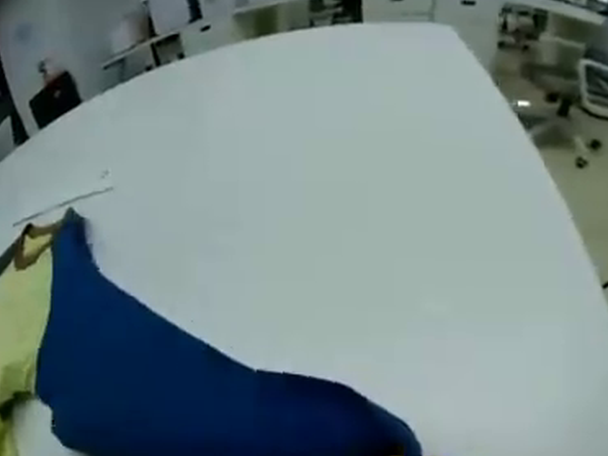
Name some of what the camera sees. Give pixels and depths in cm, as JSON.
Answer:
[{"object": "blue sleeve", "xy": [175, 394], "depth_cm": 15.5}]

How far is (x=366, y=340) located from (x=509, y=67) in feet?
10.315

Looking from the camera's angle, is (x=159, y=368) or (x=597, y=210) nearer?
(x=159, y=368)

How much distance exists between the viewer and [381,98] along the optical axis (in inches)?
14.32

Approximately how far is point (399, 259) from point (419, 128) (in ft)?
0.536

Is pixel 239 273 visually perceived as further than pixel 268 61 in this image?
No

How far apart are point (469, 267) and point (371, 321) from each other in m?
0.066

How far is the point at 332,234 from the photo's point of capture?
0.727ft

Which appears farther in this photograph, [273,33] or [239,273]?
[273,33]

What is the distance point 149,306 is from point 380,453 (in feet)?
0.577

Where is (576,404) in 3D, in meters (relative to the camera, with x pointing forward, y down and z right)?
(0.107, 0.079, 0.122)

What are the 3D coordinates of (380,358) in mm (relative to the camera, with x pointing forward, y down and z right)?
(154, 62, 35)

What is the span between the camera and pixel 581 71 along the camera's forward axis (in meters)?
1.058

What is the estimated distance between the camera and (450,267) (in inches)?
7.18

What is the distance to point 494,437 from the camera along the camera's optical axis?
111 mm

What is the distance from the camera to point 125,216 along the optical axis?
308 millimetres

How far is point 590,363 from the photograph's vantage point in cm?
11.8

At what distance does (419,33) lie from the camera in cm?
60.8
